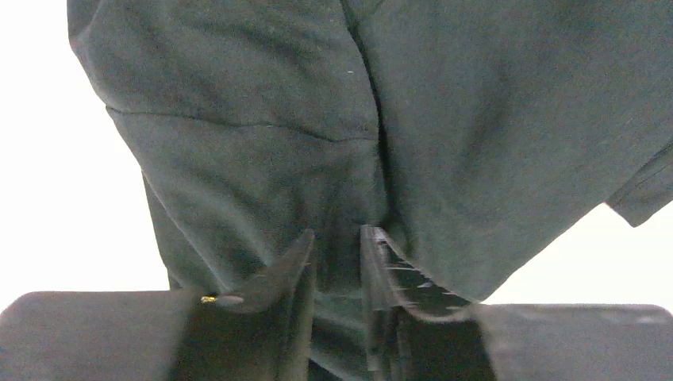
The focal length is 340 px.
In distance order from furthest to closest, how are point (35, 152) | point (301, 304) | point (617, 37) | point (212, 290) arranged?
point (35, 152), point (212, 290), point (617, 37), point (301, 304)

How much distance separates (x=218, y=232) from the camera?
0.518ft

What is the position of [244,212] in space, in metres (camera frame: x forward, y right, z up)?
(0.153, -0.044, -0.010)

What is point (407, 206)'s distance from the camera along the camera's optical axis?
0.508ft

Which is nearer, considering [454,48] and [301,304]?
[301,304]

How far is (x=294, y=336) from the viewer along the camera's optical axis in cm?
8.1

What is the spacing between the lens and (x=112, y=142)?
208 millimetres

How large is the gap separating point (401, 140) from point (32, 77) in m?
0.23

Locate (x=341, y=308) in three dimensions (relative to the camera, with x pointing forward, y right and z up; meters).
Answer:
(0.162, 0.000, -0.056)

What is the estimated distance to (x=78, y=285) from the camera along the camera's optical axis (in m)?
0.24

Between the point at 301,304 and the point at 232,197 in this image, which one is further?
the point at 232,197

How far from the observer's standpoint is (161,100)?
6.00 inches

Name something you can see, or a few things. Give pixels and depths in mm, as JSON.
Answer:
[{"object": "shirt", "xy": [444, 119], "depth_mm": 149}]

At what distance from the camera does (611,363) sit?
3.0cm

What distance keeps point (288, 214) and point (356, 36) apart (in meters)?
0.08

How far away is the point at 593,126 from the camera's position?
5.52 inches

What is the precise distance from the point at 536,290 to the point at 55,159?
30.1cm

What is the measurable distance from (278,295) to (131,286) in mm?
204
